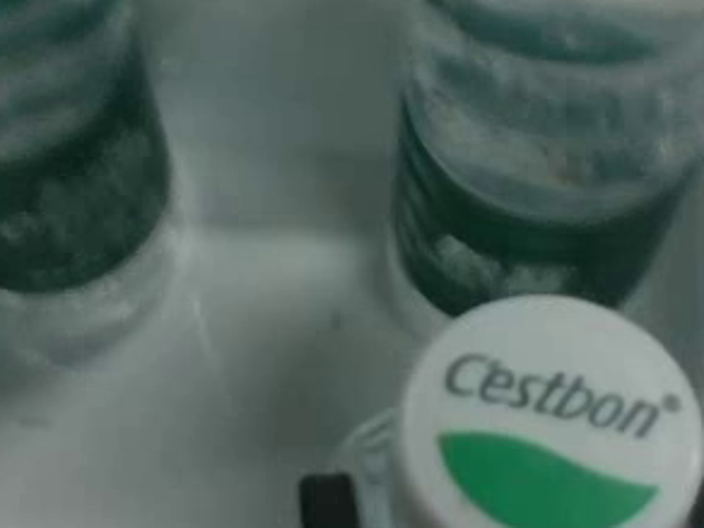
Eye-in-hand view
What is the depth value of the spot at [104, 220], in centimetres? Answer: About 31.2 centimetres from the camera.
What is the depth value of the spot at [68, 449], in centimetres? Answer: About 35.2 centimetres from the camera.
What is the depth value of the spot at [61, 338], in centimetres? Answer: About 36.2 centimetres from the camera.
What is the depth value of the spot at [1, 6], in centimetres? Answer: About 24.7 centimetres from the camera.
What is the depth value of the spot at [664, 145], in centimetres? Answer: About 25.5 centimetres from the camera.
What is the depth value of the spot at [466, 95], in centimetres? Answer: About 25.2 centimetres from the camera.
